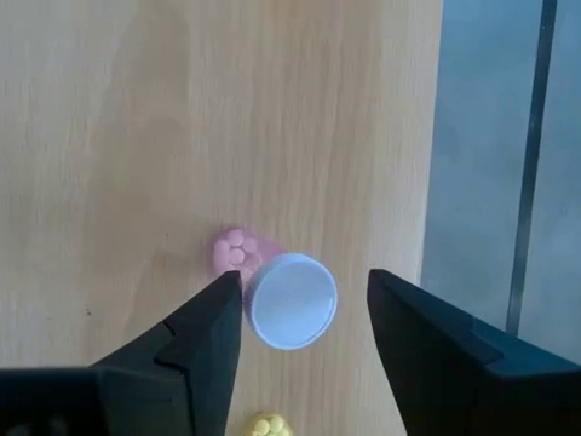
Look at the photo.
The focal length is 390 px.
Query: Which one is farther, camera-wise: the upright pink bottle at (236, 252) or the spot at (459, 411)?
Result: upright pink bottle at (236, 252)
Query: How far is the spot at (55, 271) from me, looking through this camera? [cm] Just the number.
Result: 13.8
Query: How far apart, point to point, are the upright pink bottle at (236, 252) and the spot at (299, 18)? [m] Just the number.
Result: 0.098
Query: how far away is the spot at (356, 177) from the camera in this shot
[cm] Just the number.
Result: 17.7
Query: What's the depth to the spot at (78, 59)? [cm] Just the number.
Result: 13.1
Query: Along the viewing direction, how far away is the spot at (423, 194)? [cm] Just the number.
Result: 19.2
